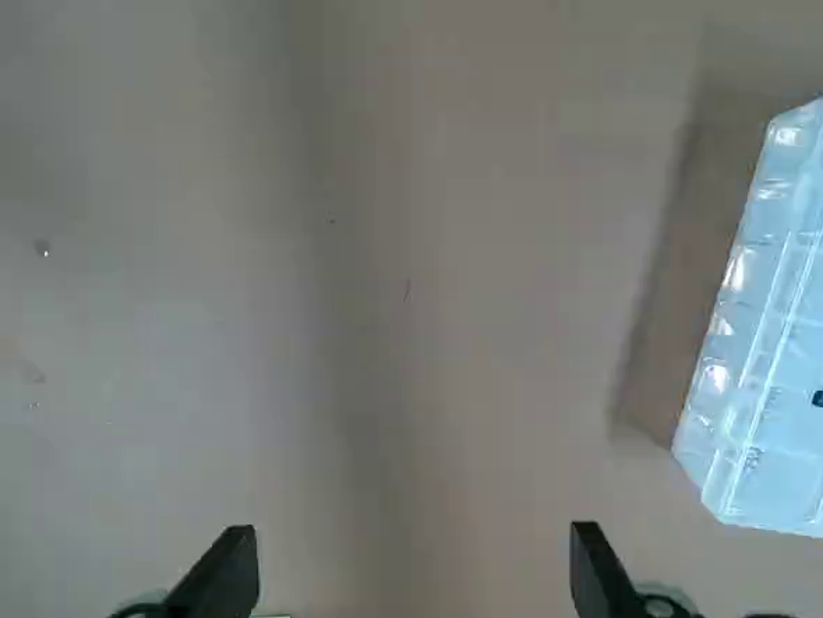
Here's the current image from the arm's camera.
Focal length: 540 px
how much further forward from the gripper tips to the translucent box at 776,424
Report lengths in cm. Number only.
30.7
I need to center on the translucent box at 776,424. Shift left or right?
right
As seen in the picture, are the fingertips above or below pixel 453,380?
below
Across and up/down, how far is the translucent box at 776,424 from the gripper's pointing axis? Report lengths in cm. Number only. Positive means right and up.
29.2, -5.7
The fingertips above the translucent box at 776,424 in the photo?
no
